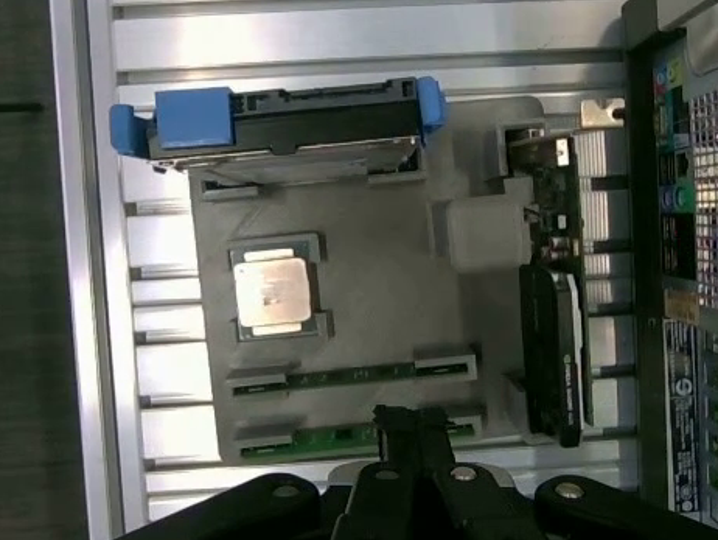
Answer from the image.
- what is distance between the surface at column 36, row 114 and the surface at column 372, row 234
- 107.9cm
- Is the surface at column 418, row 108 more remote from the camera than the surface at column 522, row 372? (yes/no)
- no
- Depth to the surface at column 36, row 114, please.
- 119.6cm
